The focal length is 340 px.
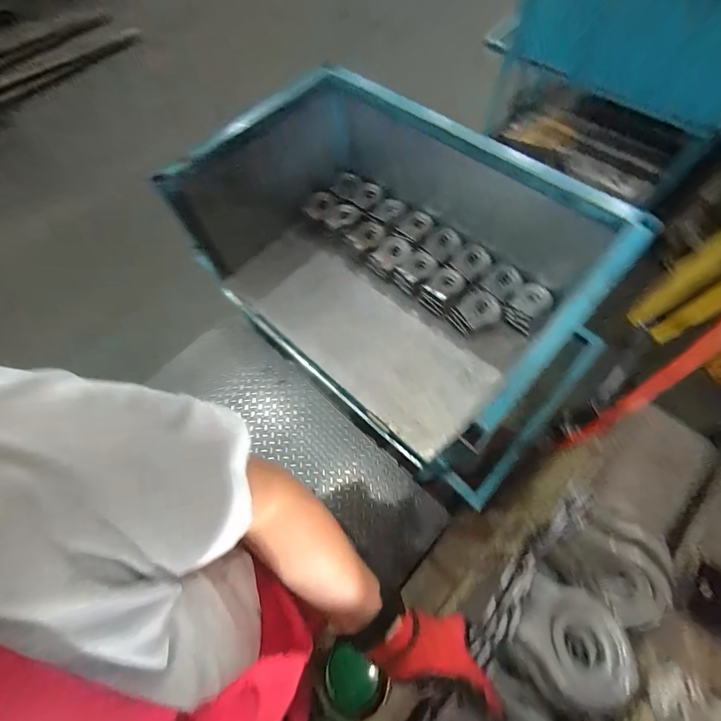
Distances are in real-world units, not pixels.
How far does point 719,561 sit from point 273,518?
561 millimetres

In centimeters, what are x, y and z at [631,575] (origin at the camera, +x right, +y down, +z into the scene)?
(31.9, 25.3, 40.2)

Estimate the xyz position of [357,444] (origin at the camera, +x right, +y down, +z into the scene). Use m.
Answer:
(-0.009, 0.311, 1.264)

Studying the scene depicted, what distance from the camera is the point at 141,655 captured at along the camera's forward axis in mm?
144

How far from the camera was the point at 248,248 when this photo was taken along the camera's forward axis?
1133mm

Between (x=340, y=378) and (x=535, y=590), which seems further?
(x=340, y=378)

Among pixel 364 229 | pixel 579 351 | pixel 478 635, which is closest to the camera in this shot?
pixel 478 635

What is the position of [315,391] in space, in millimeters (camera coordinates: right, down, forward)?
(-178, 122, 1341)

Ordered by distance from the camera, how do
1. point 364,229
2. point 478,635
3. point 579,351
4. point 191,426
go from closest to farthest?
point 191,426 → point 478,635 → point 579,351 → point 364,229

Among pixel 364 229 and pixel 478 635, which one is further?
pixel 364 229

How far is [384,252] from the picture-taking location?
1112mm

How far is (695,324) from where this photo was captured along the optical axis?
1.444 ft

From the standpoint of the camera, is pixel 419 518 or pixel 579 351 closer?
pixel 579 351

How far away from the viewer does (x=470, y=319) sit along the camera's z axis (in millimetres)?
1026

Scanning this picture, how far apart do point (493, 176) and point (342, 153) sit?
47.4 cm

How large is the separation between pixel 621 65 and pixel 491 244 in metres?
1.306

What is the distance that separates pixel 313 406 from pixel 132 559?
1186mm

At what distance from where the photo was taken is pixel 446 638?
35.6cm

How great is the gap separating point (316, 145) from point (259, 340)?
748 millimetres

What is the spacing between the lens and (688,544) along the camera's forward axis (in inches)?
17.89

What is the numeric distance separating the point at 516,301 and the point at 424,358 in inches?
13.08

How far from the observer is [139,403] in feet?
0.562

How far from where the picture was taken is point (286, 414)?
1.318 metres
